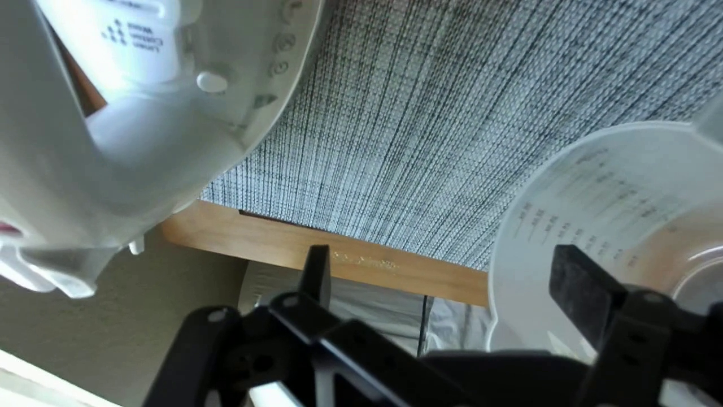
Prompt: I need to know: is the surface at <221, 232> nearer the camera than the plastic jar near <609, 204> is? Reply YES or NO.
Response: NO

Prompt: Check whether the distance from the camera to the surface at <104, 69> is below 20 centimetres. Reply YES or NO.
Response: YES

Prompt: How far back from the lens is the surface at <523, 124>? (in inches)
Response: 8.1 inches

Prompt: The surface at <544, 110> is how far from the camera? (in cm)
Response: 19.8 centimetres

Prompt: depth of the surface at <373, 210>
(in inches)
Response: 11.3 inches

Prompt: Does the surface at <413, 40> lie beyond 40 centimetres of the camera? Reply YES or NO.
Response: NO

